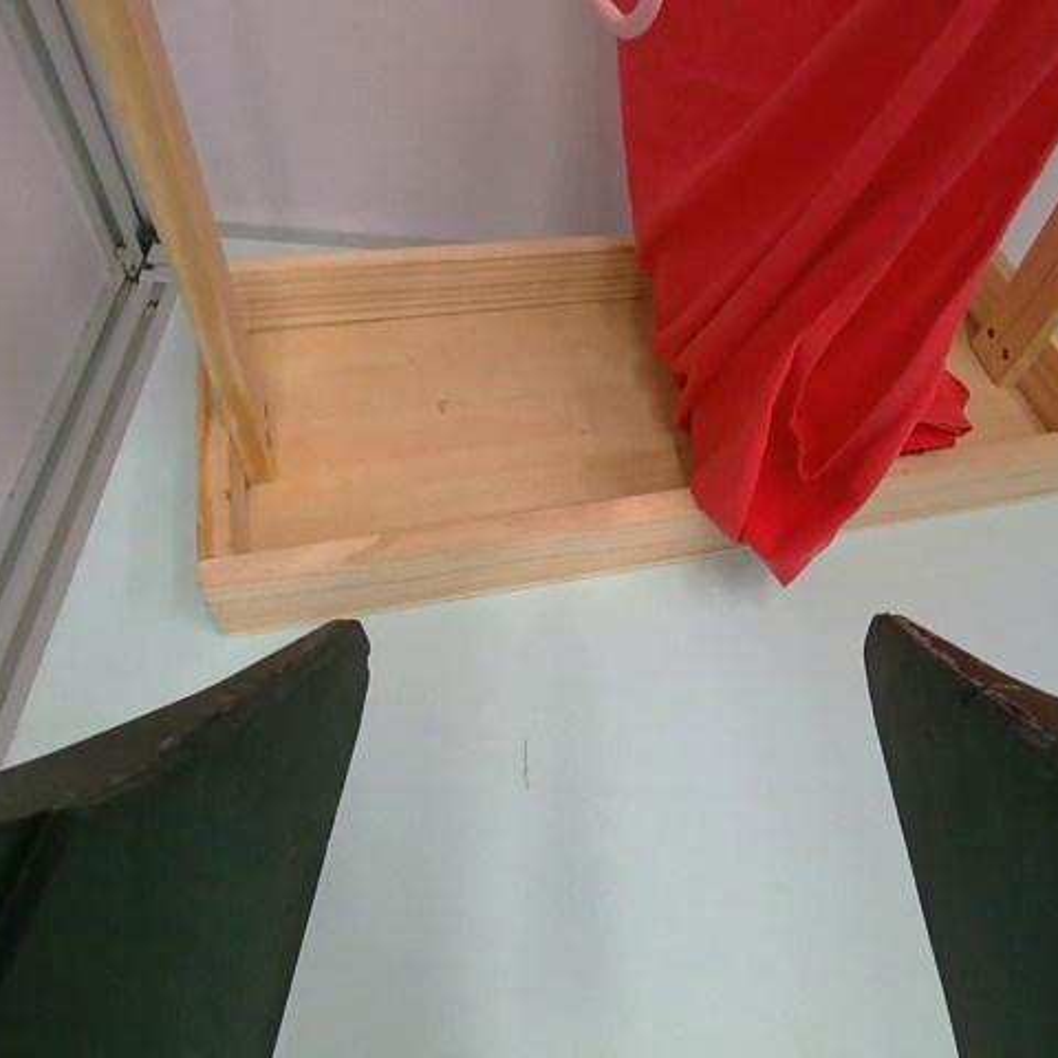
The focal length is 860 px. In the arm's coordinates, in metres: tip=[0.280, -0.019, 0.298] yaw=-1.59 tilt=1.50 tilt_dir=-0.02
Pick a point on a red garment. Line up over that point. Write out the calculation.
Red garment: at (834, 155)
Going straight down, the gripper lands at: (543, 951)
Error right in the image ≈ 0.096 m
Error up in the image ≈ 0.263 m
Image right, in the arm's axes = (cos(yaw), sin(yaw)) = (cos(-1.59), sin(-1.59)) = (-0.019, -1.000)
Image up, in the arm's axes = (-sin(yaw), cos(yaw)) = (1.000, -0.019)
Move = error right · image right + error up · image up = 0.096 · (-0.019, -1.000) + 0.263 · (1.000, -0.019) = (0.261, -0.101) m
New position = tip + move = (0.280, -0.019) + (0.261, -0.101) = (0.541, -0.120) m
Distance to move = √(0.261² + (-0.101)²) = 0.280 m
Lined up before moving (within 0.02 m)? 0.280 ≥ 0.02, so no
